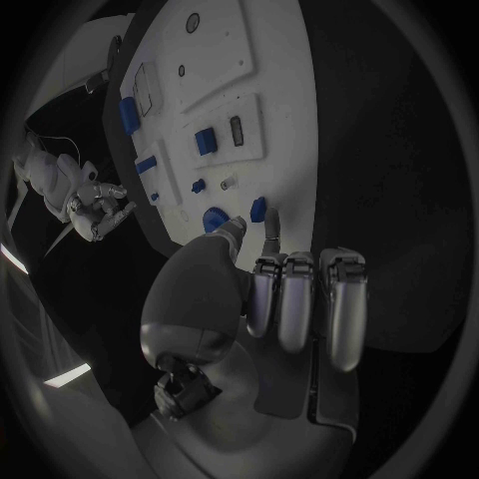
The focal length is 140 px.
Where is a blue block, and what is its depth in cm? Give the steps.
Location: (205, 139)
Opposite edges: (203, 130), (209, 152)
Span in the image = √((209 - 203)² + (152 - 130)²) = 23 px
Actual span ≈ 2.1 cm
Depth = focal length × actual span / span in the image = 140 × 2.1 / 23 = 12.8 cm
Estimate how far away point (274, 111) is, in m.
0.10
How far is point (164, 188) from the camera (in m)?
0.23
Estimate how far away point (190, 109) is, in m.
0.13
